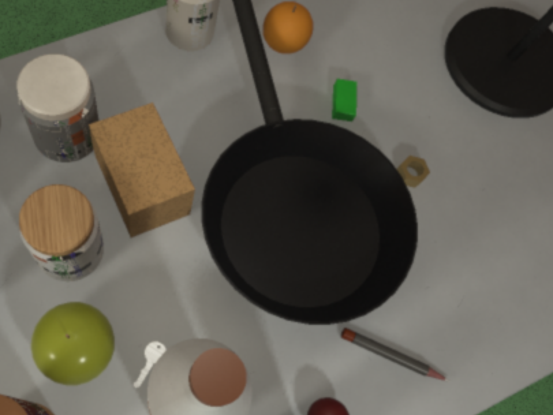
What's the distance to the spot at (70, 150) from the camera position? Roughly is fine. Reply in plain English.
The spot at (70, 150) sits about 61 cm away.
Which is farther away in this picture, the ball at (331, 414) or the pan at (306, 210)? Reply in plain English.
Looks like the pan.
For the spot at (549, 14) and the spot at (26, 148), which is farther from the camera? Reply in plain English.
The farther one is the spot at (549, 14).
